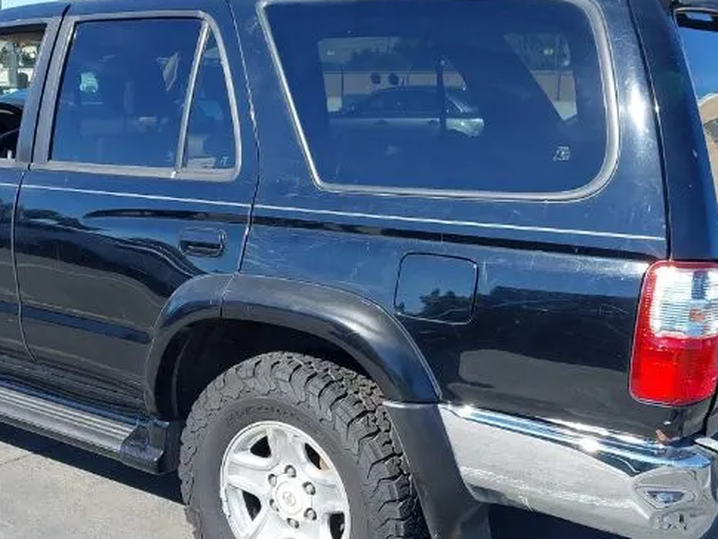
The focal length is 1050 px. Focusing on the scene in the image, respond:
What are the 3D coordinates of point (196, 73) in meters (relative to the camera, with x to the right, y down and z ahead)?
(-0.54, -0.64, 3.46)

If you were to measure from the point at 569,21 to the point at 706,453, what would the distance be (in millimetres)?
1142

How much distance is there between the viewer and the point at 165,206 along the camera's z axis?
3.35m

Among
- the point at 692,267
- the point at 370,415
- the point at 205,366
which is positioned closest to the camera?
the point at 692,267

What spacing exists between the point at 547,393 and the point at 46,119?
217 centimetres

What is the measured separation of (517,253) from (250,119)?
3.31ft

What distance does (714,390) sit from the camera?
2.60m

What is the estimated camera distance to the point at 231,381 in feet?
10.6

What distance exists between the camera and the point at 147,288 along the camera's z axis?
339 cm

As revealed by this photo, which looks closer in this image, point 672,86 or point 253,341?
point 672,86

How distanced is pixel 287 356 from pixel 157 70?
1146 millimetres

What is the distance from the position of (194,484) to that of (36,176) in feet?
4.23

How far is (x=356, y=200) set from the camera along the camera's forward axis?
2972 millimetres

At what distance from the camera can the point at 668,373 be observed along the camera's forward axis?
8.26ft

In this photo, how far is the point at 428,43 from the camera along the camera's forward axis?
3.04 metres

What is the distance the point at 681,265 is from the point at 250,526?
1560 mm

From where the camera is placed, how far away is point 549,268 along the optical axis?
8.67 ft

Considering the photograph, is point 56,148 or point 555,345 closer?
point 555,345

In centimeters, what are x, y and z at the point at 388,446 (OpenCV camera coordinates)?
(8, 50, 292)

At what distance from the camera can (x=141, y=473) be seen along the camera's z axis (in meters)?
4.47

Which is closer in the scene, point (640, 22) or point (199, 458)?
point (640, 22)

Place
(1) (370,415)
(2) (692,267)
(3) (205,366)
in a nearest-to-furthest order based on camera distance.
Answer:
(2) (692,267), (1) (370,415), (3) (205,366)

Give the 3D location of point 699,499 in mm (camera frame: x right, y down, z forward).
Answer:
(826, 560, 2551)
